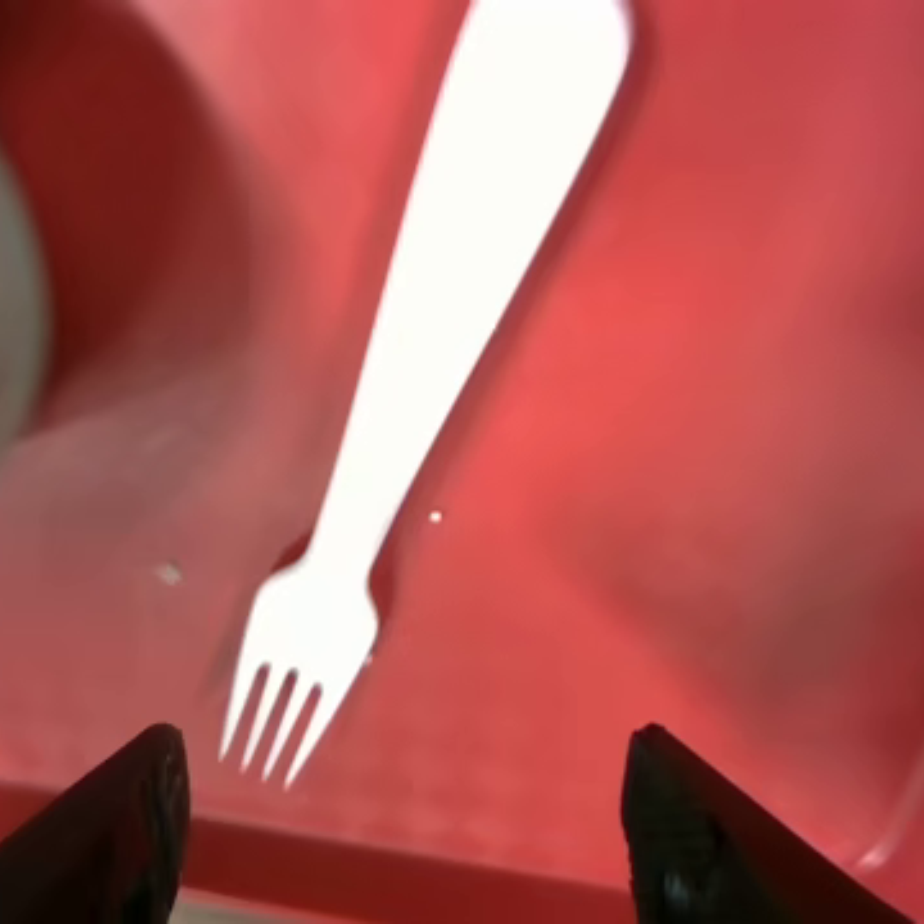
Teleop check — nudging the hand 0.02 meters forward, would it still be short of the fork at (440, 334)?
yes

